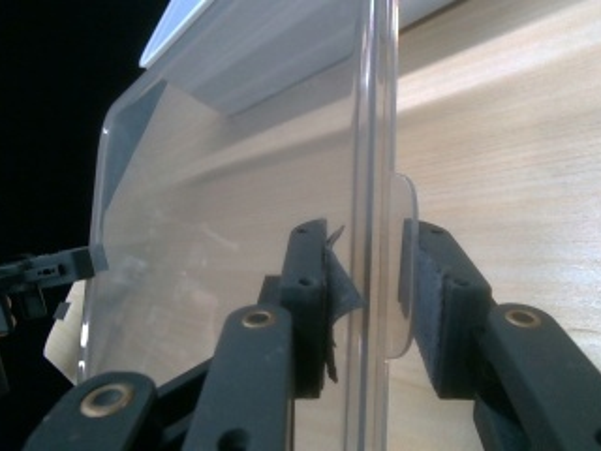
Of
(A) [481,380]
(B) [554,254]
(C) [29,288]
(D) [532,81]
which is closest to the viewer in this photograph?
(A) [481,380]

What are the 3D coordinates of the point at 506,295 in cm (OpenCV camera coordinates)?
(6.3, 2.1, 12.0)

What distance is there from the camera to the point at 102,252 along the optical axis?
0.359m

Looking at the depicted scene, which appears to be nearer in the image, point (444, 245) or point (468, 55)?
point (444, 245)

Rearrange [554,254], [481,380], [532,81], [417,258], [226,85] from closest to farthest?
[481,380], [417,258], [554,254], [532,81], [226,85]

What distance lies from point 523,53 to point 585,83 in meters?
0.032

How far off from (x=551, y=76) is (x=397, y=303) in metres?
0.108

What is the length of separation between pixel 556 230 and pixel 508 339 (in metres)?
0.072

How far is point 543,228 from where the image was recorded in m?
0.120

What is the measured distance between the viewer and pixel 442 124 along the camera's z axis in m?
0.167

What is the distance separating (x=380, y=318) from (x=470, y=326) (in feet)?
0.073

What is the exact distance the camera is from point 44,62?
1070 mm

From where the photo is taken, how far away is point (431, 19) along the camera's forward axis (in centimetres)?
20.1

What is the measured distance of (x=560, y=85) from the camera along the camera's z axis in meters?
0.134

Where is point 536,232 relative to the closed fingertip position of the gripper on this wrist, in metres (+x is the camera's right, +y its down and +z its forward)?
(0.056, -0.004, 0.009)

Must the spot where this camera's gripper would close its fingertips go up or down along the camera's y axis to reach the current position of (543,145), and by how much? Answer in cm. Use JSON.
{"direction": "up", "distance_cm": 3.3}

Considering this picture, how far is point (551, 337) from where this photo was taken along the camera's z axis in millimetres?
62

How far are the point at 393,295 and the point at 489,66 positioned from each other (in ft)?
0.396

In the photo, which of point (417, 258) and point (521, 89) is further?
point (521, 89)

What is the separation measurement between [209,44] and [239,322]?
24.8 cm

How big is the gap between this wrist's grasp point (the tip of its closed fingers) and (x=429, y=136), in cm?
8.3

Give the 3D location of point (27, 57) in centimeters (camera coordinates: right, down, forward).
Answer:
(-68.6, -42.4, 107.0)

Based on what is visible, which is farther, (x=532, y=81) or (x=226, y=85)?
(x=226, y=85)

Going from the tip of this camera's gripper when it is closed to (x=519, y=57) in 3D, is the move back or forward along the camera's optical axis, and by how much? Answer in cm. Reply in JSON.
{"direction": "forward", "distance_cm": 4.1}

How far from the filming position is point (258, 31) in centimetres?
24.3

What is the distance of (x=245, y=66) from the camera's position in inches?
10.49

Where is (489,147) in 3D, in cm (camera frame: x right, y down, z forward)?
(7.0, -2.9, 14.6)
